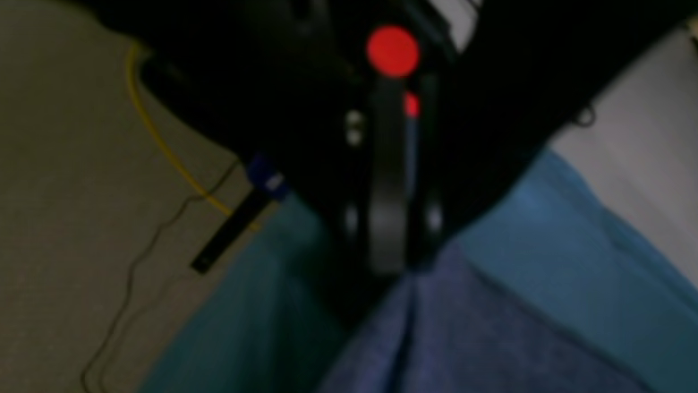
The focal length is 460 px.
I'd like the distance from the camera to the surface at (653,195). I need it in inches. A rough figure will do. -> The camera is 16 in from the surface at (653,195).
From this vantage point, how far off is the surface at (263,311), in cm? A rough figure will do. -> That's 15 cm.
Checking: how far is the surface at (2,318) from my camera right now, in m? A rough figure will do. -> 0.77 m or so.
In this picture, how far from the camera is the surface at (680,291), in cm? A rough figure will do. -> Depth: 33 cm.
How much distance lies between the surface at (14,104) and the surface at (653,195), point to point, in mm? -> roughly 1028 mm
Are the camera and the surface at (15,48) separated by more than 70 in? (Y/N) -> N
